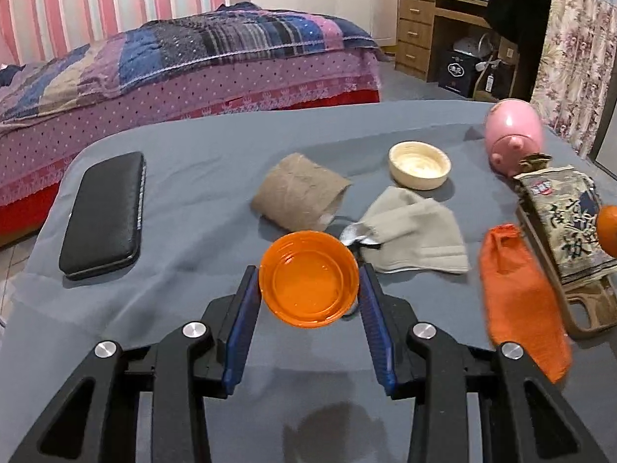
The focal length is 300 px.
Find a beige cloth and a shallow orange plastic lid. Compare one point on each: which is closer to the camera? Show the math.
Beige cloth: at (416, 236), depth ~ 21.0 cm
Shallow orange plastic lid: at (308, 297), depth ~ 11.8 cm
Compare the depths: 11.8 < 21.0
Closer to the camera: shallow orange plastic lid
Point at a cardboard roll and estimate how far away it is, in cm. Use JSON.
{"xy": [298, 196], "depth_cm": 21.6}
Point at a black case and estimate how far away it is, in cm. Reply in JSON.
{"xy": [104, 216], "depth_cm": 22.6}
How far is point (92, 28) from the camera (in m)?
1.869
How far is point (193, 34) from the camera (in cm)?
93.6
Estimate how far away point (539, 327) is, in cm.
14.8
